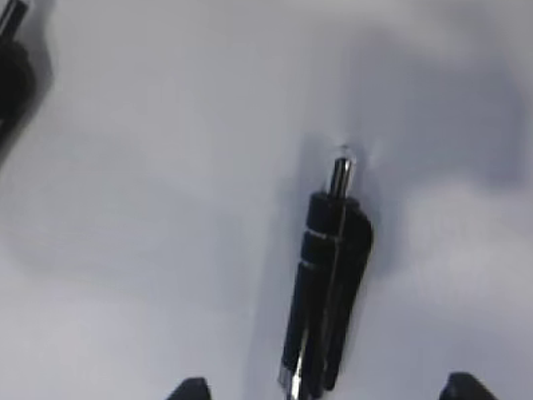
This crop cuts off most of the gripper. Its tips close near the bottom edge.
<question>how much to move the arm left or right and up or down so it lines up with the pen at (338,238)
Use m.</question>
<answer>Adjust 0.005 meters right and 0.016 meters up.</answer>
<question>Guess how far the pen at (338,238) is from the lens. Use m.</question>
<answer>Around 0.148 meters.</answer>
